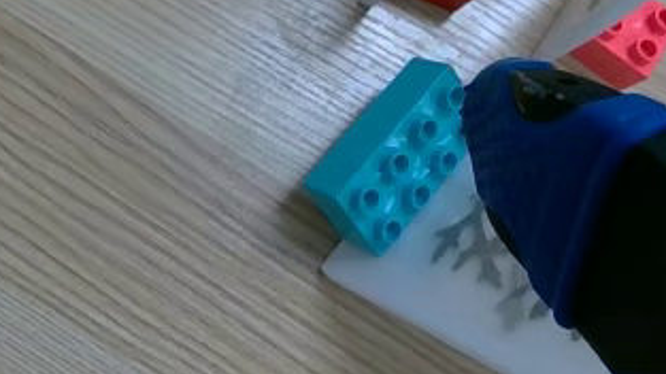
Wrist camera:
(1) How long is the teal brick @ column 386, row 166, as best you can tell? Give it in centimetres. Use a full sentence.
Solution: Lengthwise, the teal brick @ column 386, row 166 comes in at around 6.8 centimetres.
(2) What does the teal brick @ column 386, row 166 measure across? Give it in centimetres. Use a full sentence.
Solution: A grasp on the teal brick @ column 386, row 166 requires a jaw opening of about 3.7 centimetres.
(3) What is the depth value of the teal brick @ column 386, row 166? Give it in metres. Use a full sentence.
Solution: Along the camera's viewing axis, the teal brick @ column 386, row 166 is 0.284 metres out.
